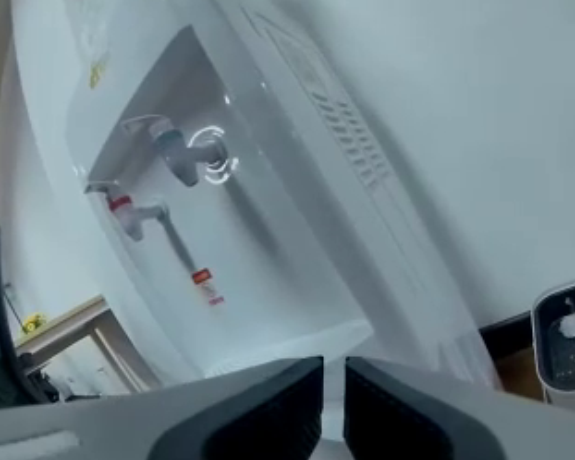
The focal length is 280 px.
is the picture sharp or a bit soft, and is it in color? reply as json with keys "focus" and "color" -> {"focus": "a bit soft", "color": true}
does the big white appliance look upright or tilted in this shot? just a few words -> tilted in the frame
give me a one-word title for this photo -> dispenser
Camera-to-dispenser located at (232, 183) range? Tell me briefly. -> About 0.256 metres.
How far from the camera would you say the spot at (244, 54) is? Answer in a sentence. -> The depth is 0.180 metres.
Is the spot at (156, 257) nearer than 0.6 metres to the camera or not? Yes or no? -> yes
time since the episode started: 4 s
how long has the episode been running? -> 4 seconds
